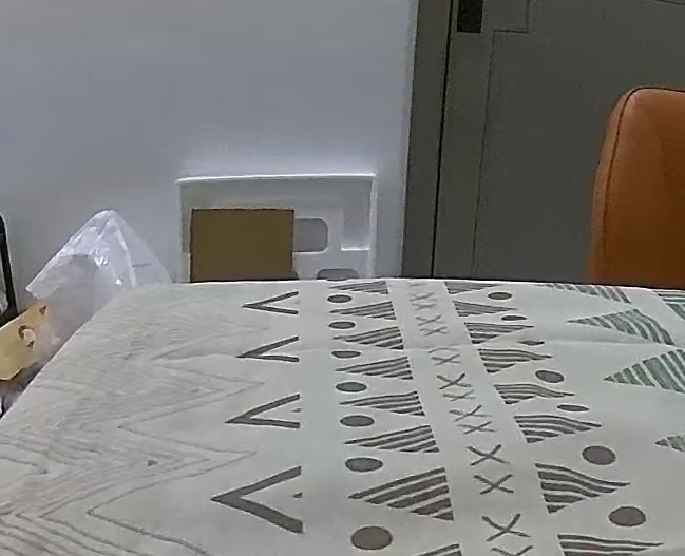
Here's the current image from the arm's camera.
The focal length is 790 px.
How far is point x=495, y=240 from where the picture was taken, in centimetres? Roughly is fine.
185 cm.

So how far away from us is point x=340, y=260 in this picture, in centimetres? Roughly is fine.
186 cm.

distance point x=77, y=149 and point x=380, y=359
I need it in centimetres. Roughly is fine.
151 cm.

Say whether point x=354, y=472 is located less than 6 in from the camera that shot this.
No.

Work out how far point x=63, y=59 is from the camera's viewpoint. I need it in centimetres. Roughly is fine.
174 cm.

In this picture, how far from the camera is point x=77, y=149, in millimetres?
1812 mm.

